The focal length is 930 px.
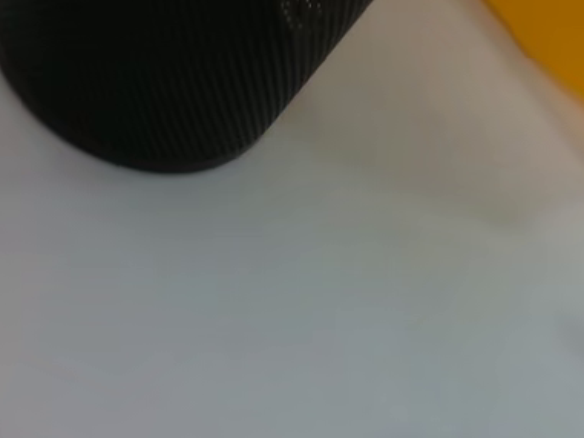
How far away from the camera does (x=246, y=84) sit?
0.669 ft

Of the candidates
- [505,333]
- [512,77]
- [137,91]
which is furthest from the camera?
[512,77]

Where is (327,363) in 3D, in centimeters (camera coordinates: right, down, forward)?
(0.9, 3.6, 23.2)

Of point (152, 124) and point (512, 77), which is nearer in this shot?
point (152, 124)

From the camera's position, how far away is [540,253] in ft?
0.912

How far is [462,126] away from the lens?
28.6cm

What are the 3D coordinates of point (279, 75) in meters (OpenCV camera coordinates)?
(-0.003, -0.032, 0.206)

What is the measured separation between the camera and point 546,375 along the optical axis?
0.853 feet

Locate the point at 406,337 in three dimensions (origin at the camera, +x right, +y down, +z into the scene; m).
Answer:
(0.030, 0.031, 0.245)

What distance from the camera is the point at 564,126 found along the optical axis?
0.306 meters

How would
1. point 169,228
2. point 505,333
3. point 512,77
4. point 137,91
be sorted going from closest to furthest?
1. point 137,91
2. point 169,228
3. point 505,333
4. point 512,77

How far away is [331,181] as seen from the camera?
10.08 inches

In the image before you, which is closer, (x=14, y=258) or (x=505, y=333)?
(x=14, y=258)

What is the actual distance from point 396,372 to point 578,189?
0.099 metres

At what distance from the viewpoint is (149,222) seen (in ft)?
0.745

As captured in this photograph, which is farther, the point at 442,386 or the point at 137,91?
the point at 442,386

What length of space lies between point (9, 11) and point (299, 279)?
94 mm

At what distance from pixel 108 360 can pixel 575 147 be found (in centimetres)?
17.2

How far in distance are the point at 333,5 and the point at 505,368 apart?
0.393 ft

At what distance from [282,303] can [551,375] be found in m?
0.083

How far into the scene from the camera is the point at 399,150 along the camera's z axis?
27.1 centimetres

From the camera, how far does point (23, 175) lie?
21.9 cm
